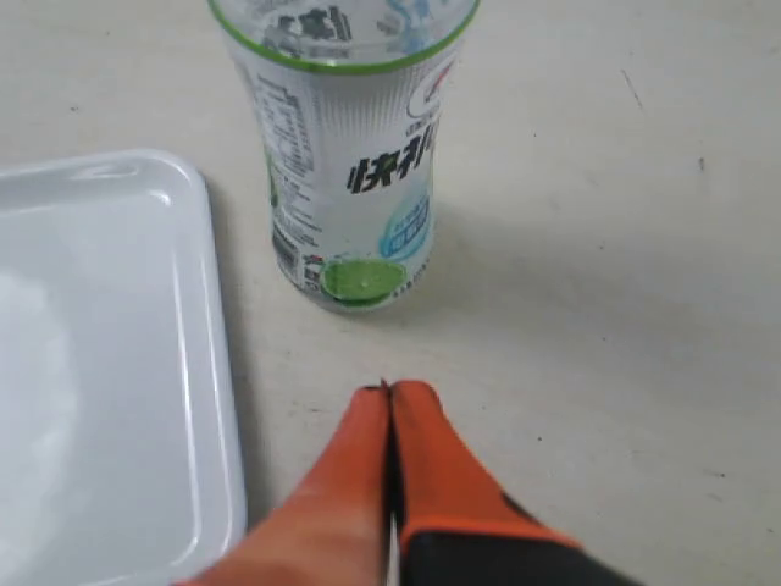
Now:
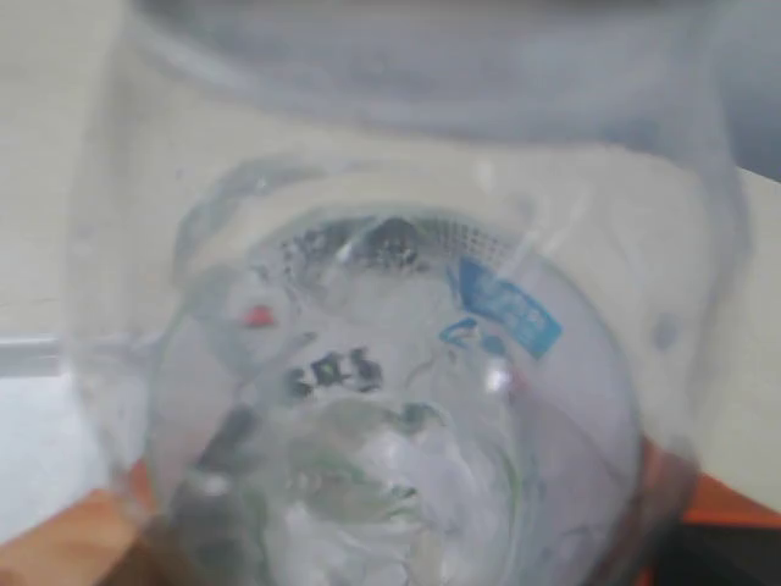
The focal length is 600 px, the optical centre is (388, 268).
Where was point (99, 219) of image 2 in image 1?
out of view
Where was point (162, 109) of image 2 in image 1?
out of view
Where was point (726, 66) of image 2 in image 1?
out of view
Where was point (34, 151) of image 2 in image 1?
out of view
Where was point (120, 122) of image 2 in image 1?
out of view
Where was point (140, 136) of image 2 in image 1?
out of view
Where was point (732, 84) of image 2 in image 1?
out of view
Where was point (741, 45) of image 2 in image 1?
out of view
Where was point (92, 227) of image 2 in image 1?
out of view
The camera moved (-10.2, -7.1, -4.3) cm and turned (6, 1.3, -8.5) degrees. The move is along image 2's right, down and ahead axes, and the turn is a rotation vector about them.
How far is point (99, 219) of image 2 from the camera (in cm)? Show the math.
Match in image 1: out of view, so can't triangulate
Estimated depth ≈ 34.7 cm
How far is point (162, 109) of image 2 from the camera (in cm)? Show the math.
Match in image 1: out of view, so can't triangulate
Estimated depth ≈ 38.6 cm
